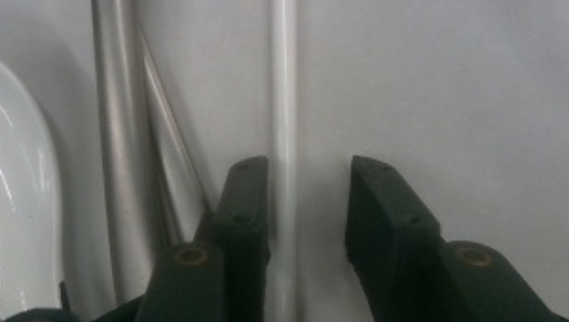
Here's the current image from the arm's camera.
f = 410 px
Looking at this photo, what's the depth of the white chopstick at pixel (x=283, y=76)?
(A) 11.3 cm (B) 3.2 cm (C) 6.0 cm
A
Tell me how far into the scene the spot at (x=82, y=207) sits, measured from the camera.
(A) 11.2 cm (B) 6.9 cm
A
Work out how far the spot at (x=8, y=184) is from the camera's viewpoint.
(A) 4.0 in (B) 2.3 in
A
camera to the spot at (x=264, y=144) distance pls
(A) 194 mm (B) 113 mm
B
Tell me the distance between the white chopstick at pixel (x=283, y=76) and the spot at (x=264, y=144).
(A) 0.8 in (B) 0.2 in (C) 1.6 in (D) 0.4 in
A
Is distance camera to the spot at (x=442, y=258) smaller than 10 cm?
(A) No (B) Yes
B
